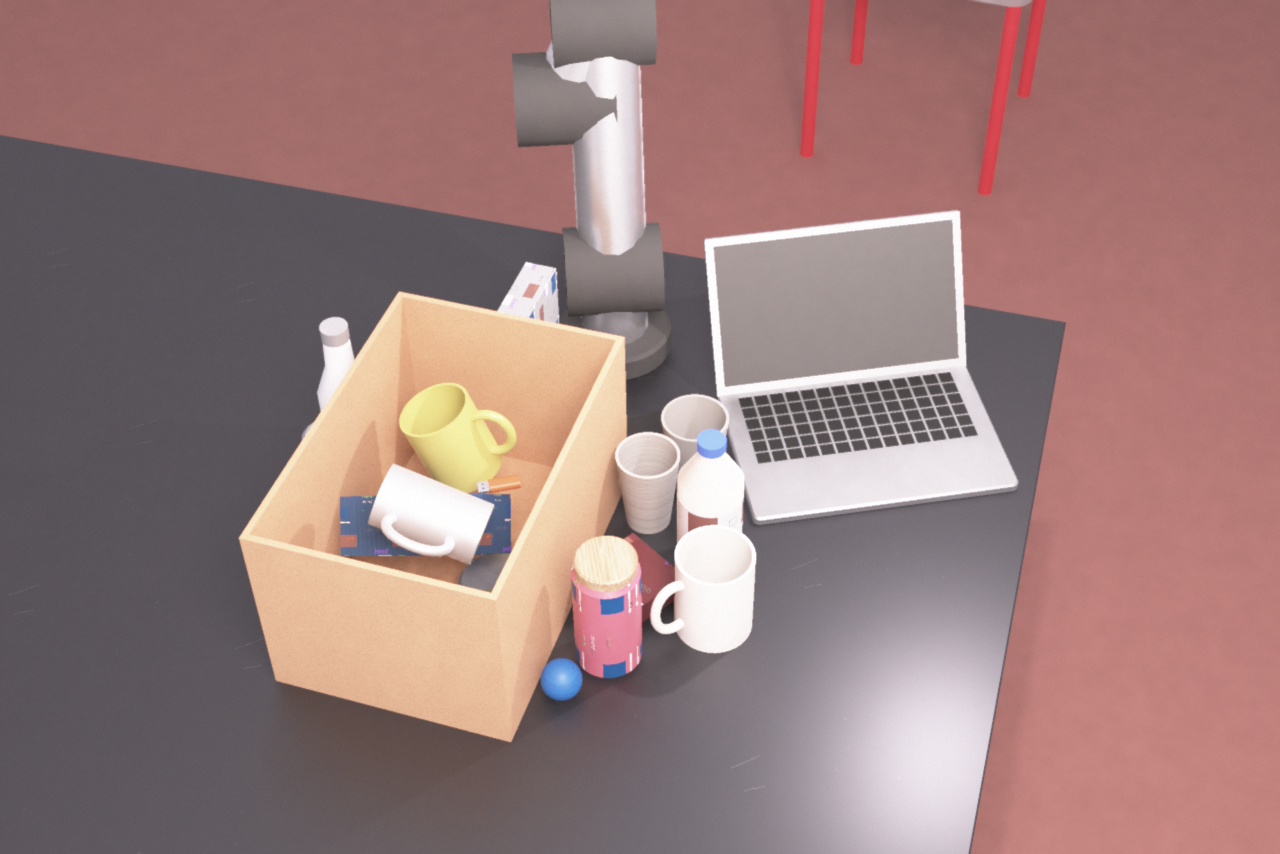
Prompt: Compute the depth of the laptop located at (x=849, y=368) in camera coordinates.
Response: About 2.07 m

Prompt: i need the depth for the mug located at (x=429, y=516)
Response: About 1.69 m

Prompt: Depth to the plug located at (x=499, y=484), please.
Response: About 1.80 m

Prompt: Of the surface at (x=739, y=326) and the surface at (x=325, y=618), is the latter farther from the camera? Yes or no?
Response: No

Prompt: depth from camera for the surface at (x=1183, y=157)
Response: About 3.58 m

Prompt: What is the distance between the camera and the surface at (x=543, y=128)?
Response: About 1.94 m

